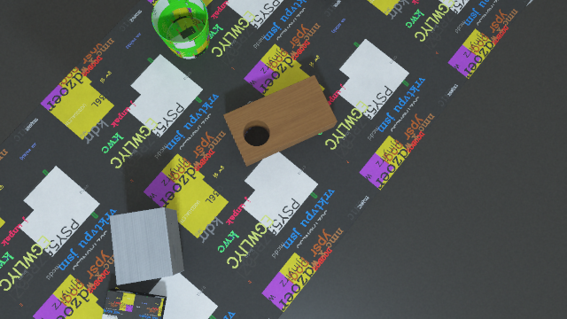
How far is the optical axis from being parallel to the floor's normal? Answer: 9°.
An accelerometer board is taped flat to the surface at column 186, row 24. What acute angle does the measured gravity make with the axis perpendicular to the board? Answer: 0°.
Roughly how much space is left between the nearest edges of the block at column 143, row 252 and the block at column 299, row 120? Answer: 5.2 inches.
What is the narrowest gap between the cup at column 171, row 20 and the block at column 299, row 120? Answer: 4.6 inches.
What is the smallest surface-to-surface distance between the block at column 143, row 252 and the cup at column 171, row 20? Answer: 9.8 inches.
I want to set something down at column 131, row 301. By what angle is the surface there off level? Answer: 0°.
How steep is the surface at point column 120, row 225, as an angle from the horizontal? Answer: 0°.
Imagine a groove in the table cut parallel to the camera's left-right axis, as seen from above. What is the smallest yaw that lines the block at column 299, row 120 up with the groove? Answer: 25°.
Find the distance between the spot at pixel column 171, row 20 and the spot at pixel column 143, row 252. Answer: 15.2 inches.
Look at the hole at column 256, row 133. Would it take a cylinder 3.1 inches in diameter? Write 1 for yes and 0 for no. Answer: 0
